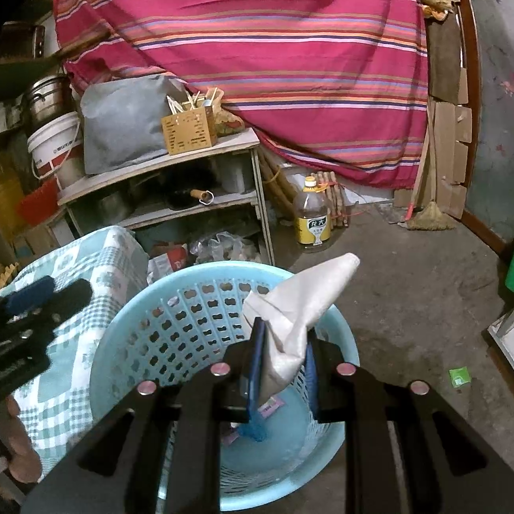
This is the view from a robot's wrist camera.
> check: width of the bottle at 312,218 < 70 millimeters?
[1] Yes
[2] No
2
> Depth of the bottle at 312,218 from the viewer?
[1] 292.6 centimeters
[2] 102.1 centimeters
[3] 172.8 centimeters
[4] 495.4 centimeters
2
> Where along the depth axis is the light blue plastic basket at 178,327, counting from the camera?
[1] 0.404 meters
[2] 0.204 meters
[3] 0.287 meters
3
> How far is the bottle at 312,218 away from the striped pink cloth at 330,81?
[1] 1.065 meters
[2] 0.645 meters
2
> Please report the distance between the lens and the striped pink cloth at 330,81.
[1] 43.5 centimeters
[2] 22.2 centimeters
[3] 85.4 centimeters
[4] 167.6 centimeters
3
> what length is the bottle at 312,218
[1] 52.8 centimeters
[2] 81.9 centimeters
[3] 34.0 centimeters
3
